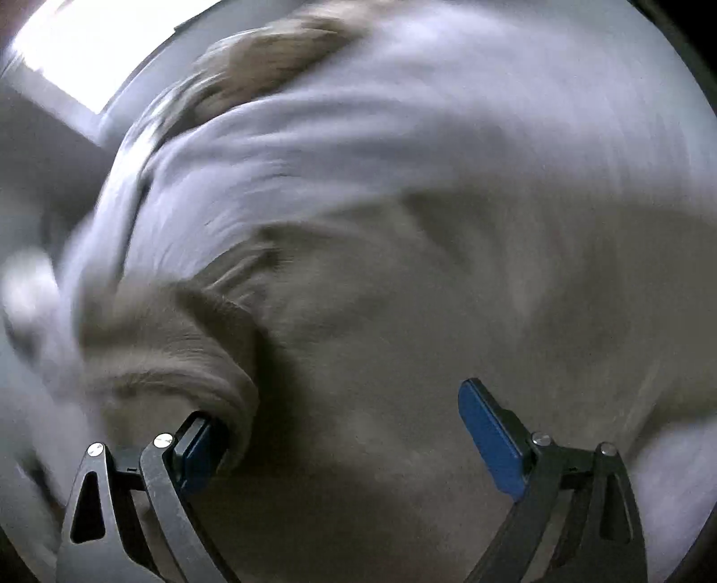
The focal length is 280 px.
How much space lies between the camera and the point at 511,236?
0.131m

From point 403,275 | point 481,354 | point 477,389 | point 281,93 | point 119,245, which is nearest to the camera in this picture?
point 477,389

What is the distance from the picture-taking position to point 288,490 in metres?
0.136

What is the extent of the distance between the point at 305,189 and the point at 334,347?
127 mm

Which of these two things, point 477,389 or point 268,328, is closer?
point 477,389

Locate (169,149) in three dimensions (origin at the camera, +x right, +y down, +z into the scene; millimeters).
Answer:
(-347, -297, 385)

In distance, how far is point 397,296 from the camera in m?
0.152

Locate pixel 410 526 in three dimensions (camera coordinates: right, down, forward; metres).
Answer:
(0.031, 0.114, 0.104)

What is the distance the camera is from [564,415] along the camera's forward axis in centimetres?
9.2

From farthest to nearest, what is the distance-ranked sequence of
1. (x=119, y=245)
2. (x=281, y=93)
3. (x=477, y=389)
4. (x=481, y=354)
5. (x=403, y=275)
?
(x=119, y=245)
(x=281, y=93)
(x=403, y=275)
(x=481, y=354)
(x=477, y=389)

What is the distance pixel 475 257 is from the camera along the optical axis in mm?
140

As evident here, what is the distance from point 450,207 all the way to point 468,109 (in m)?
0.096

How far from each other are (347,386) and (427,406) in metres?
0.045

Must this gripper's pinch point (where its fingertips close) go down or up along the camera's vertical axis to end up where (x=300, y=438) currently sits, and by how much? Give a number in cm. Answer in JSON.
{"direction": "down", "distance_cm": 4.3}

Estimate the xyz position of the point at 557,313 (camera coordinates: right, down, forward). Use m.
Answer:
(0.104, 0.005, 0.109)

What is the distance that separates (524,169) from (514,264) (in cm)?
7.0

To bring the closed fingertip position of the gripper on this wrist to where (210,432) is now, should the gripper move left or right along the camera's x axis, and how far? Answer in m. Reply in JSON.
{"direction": "left", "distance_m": 0.054}

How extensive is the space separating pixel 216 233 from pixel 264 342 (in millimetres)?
129

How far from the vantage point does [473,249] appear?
141 millimetres

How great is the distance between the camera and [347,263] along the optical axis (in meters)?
0.170

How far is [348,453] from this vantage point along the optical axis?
13.3 centimetres

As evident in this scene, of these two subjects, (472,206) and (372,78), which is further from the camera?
(372,78)

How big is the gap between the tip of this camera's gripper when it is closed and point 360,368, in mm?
19

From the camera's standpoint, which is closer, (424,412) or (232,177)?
(424,412)

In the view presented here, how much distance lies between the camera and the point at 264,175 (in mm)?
226

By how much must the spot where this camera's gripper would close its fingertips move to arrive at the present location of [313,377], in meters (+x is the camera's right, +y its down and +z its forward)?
(-0.023, 0.007, 0.027)

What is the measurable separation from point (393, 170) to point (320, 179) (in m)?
0.060
